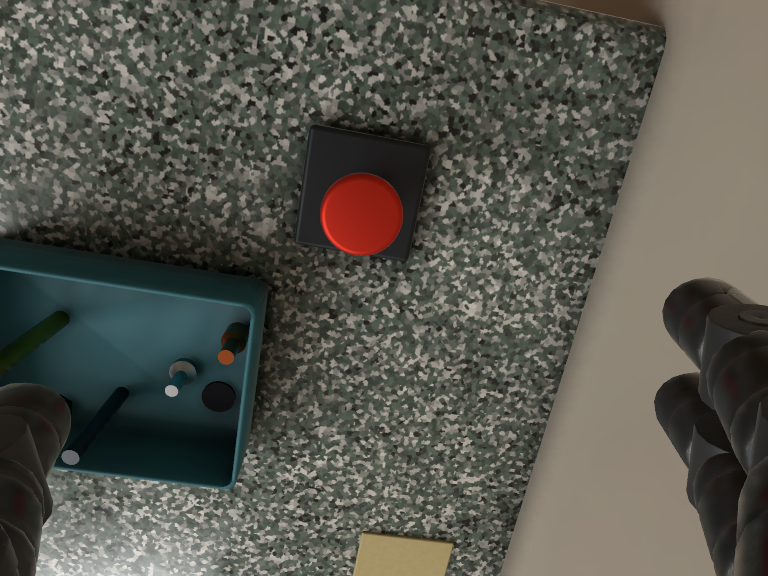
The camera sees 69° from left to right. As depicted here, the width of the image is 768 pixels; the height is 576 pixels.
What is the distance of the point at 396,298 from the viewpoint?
1.517 ft

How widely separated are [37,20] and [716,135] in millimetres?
449

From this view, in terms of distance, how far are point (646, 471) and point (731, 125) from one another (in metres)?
0.213

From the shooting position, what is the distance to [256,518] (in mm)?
526

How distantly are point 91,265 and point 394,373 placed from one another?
25.1cm

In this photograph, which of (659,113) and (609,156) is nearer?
(659,113)

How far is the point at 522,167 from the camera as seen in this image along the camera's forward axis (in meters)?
0.433

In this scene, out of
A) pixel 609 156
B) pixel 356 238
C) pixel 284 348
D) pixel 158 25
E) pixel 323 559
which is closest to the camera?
pixel 356 238

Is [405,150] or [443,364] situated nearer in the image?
[405,150]

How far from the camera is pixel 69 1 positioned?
38.3 cm

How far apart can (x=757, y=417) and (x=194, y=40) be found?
415mm

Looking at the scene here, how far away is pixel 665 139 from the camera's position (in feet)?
1.279

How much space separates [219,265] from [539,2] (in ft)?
1.014

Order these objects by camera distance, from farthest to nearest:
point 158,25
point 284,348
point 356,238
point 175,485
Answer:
1. point 175,485
2. point 284,348
3. point 158,25
4. point 356,238

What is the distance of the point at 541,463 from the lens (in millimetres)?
506

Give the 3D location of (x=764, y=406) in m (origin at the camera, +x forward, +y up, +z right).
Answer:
(0.072, -0.015, 0.049)

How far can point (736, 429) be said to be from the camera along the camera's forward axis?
8.1 cm

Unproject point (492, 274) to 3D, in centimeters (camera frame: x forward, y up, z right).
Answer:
(45.9, 1.1, 8.9)

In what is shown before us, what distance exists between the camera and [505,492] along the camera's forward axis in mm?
529

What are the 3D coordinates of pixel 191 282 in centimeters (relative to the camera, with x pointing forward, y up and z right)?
(41.2, 0.4, -14.1)

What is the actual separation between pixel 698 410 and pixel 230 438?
1.442 ft

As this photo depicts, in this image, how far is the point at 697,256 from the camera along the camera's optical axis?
0.336 m

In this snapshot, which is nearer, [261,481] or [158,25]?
[158,25]
